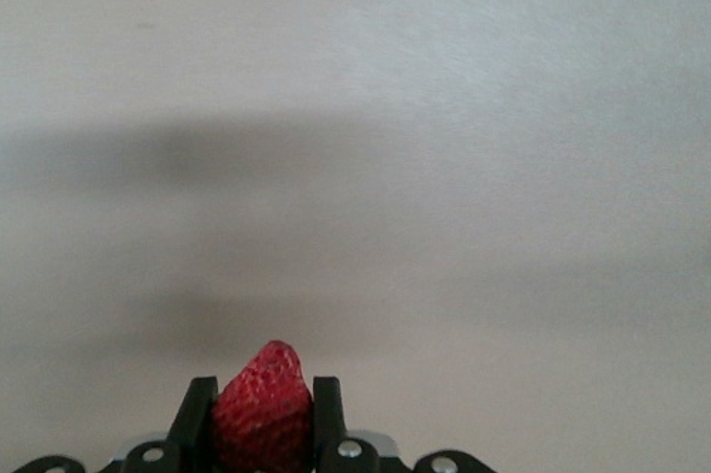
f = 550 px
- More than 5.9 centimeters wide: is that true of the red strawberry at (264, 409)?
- no
